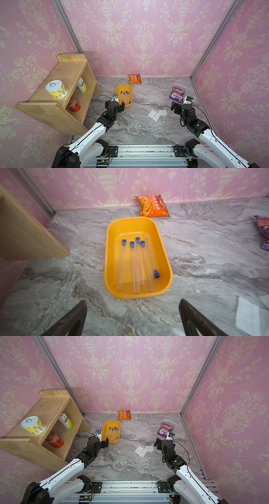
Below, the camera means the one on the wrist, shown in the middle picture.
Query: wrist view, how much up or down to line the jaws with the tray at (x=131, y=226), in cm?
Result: 0.3cm up
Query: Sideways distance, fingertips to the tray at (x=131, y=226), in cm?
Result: 0.8cm left
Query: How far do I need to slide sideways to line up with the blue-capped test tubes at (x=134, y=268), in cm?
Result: 0.4cm right
